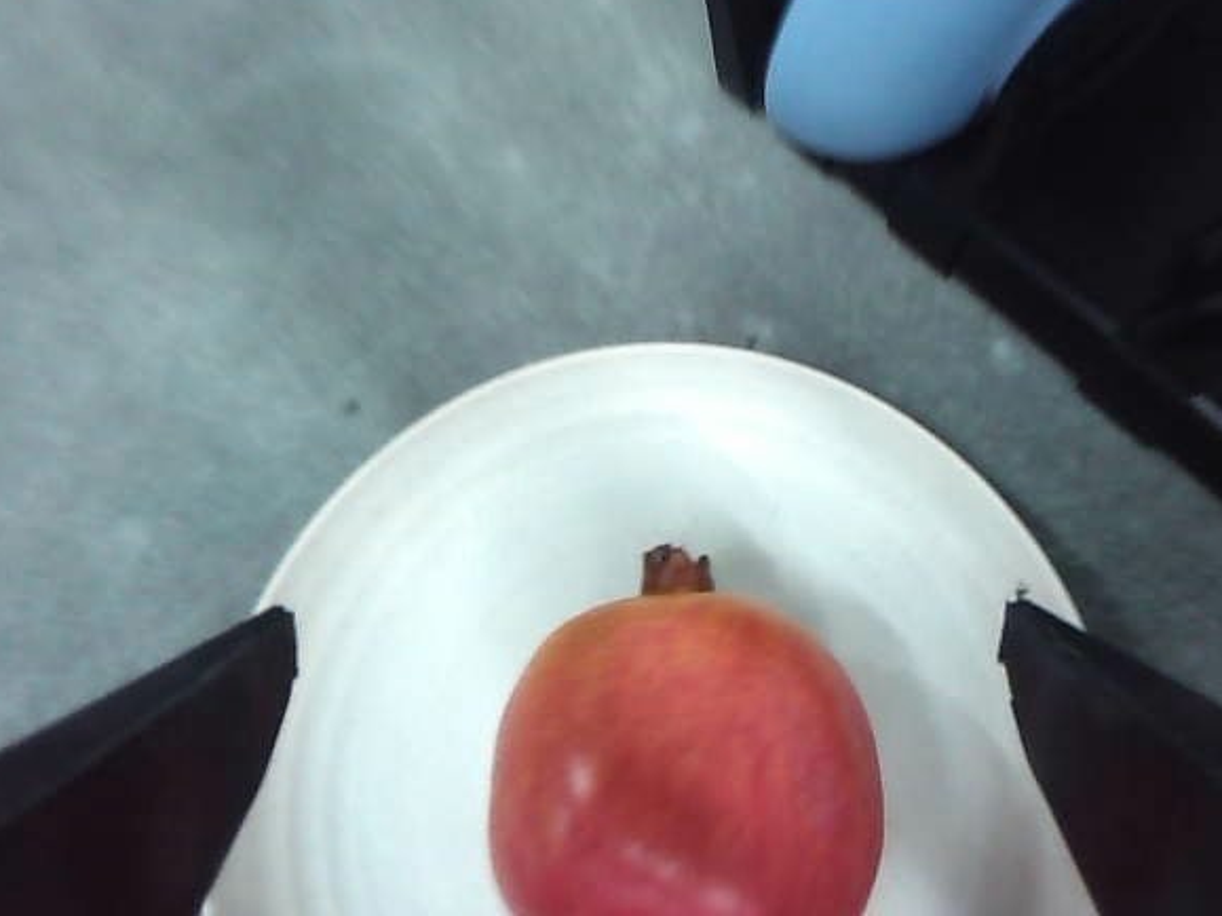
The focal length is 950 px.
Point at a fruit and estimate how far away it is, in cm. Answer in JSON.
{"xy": [689, 769], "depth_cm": 15.1}
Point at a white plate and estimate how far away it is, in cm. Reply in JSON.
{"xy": [507, 516], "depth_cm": 25.5}
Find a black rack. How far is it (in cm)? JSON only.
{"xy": [1121, 203], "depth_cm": 24.6}
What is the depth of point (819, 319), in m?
0.266
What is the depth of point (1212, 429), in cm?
21.6
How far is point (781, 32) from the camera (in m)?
0.167
